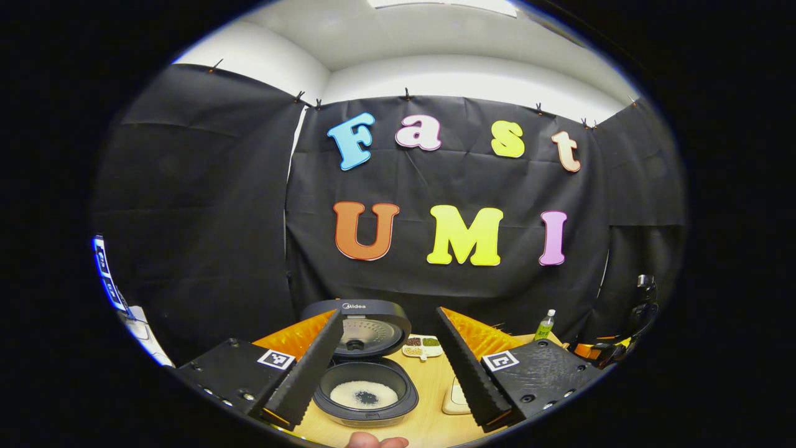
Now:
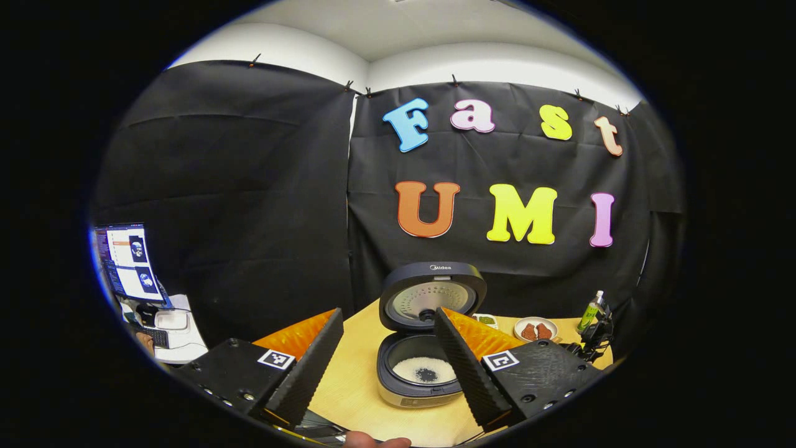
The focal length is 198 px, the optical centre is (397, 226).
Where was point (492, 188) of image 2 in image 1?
[434, 209]
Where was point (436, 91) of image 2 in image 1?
[385, 105]
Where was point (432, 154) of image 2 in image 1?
[373, 173]
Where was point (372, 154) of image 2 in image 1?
[313, 171]
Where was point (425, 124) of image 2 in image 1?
[369, 141]
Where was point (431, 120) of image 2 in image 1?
[375, 136]
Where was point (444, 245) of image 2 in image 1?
[383, 268]
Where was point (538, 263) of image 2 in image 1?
[483, 284]
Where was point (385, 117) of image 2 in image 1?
[330, 132]
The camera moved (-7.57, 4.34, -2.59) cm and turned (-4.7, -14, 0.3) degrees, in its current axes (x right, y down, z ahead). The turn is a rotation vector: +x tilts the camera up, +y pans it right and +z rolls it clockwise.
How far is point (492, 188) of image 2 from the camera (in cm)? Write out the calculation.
Same point in image 1: (434, 209)
Lens distortion: too large to triangulate
Depth: about 86.4 cm
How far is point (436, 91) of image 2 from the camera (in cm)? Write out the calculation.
Same point in image 1: (385, 105)
Lens distortion: too large to triangulate
Depth: about 90.4 cm
